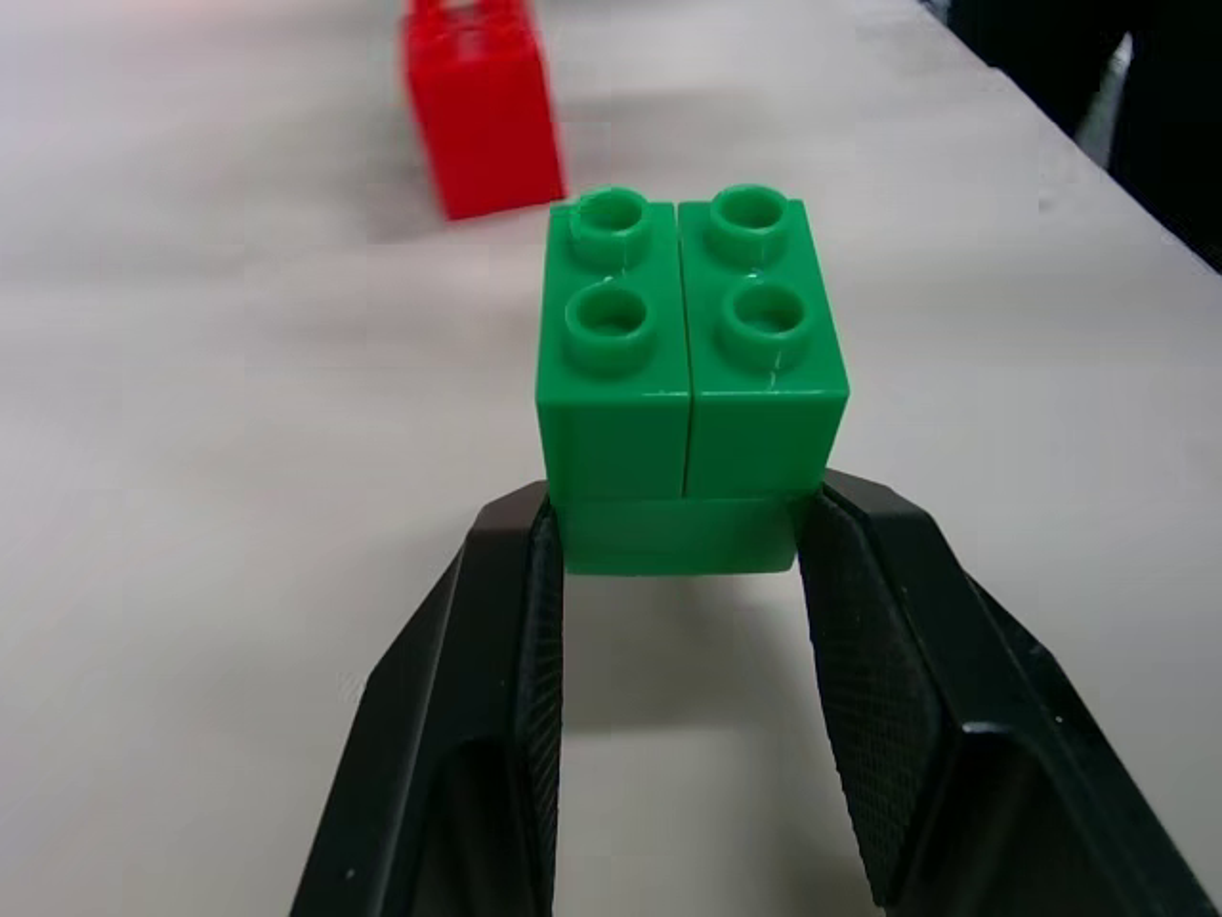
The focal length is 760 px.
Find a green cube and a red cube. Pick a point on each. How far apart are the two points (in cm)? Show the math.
Green cube: at (680, 379), depth: about 7.8 cm
Red cube: at (482, 106), depth: about 16.6 cm
Gap across the image: about 7.9 cm
Depth gap = 16.6 - 7.8 = 8.8 cm
Total distance = sqrt(gap across the image^2 + depth gap^2) = sqrt(7.9^2 + 8.8^2) = 11.8 cm
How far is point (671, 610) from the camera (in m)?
0.099
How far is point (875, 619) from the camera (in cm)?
7.1
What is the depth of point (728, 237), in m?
0.086
